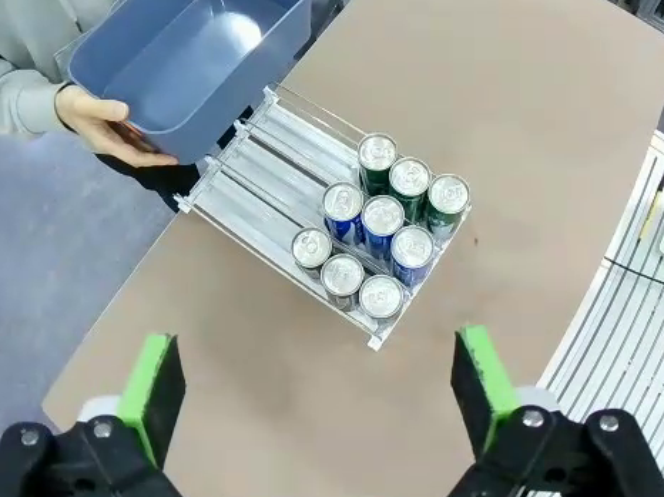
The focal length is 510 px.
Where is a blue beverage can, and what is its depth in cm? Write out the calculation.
Location: (342, 198)
Edge pixels: (324, 213), (361, 213)
Span in pixels = 361 − 324 = 37 px
Physical span ≈ 4.5 cm
Depth = focal length × physical span ÷ span in pixels = 510 × 4.5 ÷ 37 = 62.0 cm
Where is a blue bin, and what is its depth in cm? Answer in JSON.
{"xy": [213, 30], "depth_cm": 67.4}
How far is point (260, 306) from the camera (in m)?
0.728
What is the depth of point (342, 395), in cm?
66.9
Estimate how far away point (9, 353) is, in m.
1.630
